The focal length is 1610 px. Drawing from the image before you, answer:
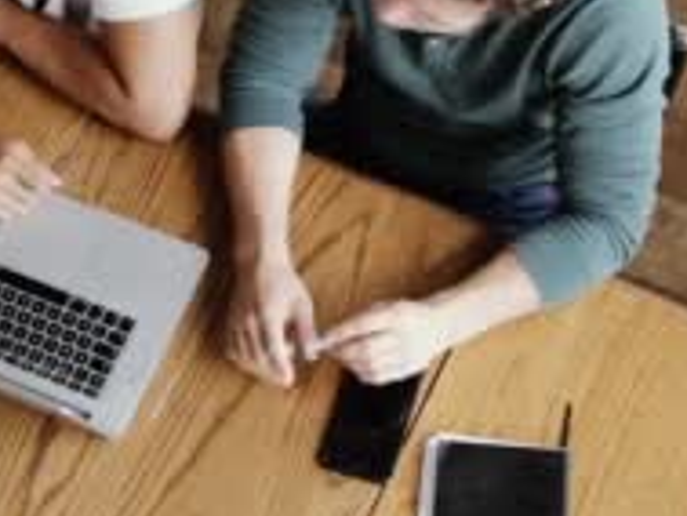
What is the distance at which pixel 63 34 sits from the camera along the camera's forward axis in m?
1.80

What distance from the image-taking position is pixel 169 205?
1732mm

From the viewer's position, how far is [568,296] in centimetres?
165

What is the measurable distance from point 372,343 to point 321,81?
1.16 m

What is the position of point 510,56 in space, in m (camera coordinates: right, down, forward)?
(0.18, -0.21, 1.72)

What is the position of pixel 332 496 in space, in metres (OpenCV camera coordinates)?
(-0.01, 0.23, 1.58)

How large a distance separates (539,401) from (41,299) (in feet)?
1.69

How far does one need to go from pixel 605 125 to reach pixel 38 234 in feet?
1.97

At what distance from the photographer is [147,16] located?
1757 mm

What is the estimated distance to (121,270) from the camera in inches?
65.3

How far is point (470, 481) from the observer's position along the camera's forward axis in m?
1.57

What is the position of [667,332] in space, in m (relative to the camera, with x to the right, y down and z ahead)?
(0.33, 0.08, 1.65)

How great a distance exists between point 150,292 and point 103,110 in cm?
23

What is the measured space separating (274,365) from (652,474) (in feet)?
1.28

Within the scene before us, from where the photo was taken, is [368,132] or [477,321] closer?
[477,321]

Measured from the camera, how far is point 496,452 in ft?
5.20

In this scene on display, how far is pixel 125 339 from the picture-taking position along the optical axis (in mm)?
1625

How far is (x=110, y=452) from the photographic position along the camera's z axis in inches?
62.8

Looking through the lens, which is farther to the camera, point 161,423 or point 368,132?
point 368,132

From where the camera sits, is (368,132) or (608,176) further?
(368,132)

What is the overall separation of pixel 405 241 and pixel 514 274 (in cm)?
14
